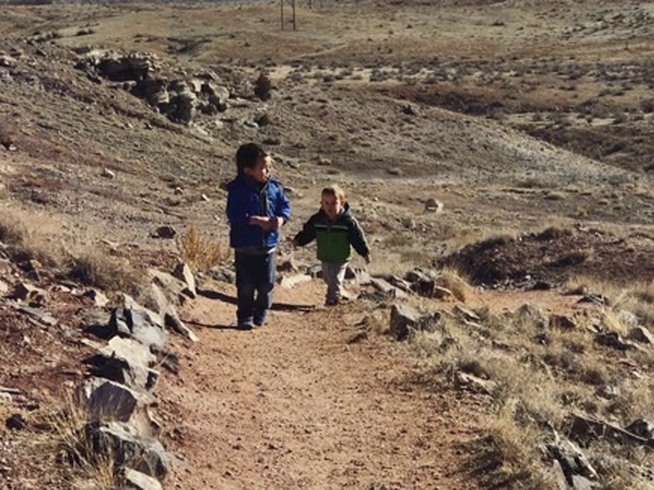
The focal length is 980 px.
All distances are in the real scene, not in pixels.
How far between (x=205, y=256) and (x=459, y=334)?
4618 millimetres

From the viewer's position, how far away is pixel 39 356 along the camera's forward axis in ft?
23.0

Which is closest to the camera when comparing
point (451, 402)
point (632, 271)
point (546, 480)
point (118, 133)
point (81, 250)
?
point (546, 480)

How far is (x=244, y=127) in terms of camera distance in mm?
37605

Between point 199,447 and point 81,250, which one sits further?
point 81,250

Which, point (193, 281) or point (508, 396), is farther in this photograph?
point (193, 281)

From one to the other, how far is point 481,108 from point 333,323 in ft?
144

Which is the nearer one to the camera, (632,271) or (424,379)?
(424,379)

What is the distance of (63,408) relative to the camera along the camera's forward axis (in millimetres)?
5885

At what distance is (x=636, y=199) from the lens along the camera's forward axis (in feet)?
108

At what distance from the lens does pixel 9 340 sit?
281 inches

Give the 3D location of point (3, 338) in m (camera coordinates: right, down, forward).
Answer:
(-2.33, 0.68, 7.10)

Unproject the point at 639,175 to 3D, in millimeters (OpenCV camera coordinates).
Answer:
(12655, -2829, 39354)

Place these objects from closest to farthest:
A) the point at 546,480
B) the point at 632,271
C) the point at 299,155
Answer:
the point at 546,480 → the point at 632,271 → the point at 299,155

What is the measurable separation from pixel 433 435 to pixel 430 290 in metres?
6.79

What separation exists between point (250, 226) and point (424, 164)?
27.9 metres

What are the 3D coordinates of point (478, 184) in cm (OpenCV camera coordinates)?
(548, -220, 3516)

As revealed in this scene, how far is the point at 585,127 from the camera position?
47939mm

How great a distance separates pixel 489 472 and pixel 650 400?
3.88 m

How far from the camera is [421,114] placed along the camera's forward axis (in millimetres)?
43202

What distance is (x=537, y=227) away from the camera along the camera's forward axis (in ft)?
85.0

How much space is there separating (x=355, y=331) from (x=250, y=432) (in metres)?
3.44

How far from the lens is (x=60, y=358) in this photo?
706 centimetres
